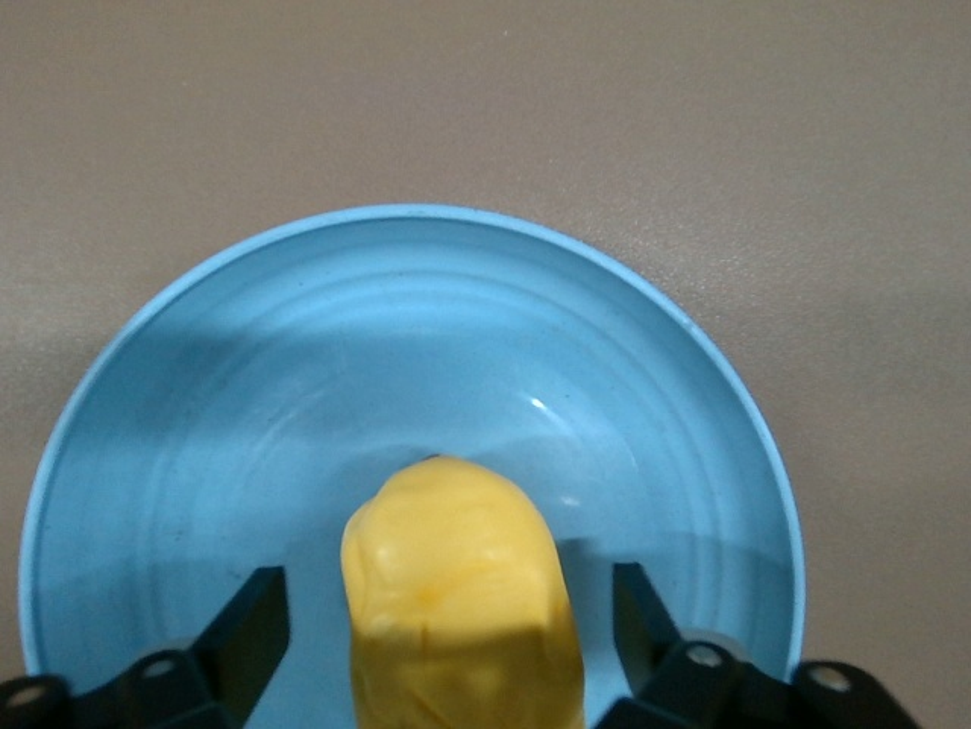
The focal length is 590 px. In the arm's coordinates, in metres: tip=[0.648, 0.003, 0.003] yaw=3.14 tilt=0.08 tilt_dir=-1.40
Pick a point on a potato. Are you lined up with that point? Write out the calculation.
Potato: pixel (457, 609)
Spot straight below the gripper: (450, 580)
Gap right in the picture ≈ 0.005 m
Gap up in the picture ≈ 0.014 m (measured parallel to the ground, though from here the point appears below the landing spot)
Picture right, in the arm's axes = (cos(yaw), sin(yaw)) = (cos(3.14), sin(3.14)) = (-1.000, 0.002)
Picture up, in the arm's axes = (-sin(yaw), cos(yaw)) = (-0.002, -1.000)
Move = gap right · picture right + gap up · picture up = 0.005 · (-1.000, 0.002) + 0.014 · (-0.002, -1.000) = (-0.005, -0.014) m
Goal = tip + move = (0.648, 0.003) + (-0.005, -0.014) = (0.643, -0.011) m
Distance to move = √((-0.005)² + (-0.014)²) = 0.015 m
Lined up (within 0.02 m)? 0.015 < 0.02, so yes
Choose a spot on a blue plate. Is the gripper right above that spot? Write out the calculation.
Blue plate: pixel (228, 442)
Spot straight below the gripper: (450, 580)
Gap right in the picture ≈ -0.060 m
Gap up in the picture ≈ 0.040 m
Picture right, in the arm's axes = (cos(yaw), sin(yaw)) = (cos(3.14), sin(3.14)) = (-1.000, 0.002)
Picture up, in the arm's axes = (-sin(yaw), cos(yaw)) = (-0.002, -1.000)
Move = gap right · picture right + gap up · picture up = -0.060 · (-1.000, 0.002) + 0.040 · (-0.002, -1.000) = (0.060, -0.040) m
Goal = tip + move = (0.648, 0.003) + (0.060, -0.040) = (0.708, -0.037) m
Distance to move = √(0.060² + (-0.040)²) = 0.072 m
Lined up (within 0.02 m)? 0.072 ≥ 0.02, so no
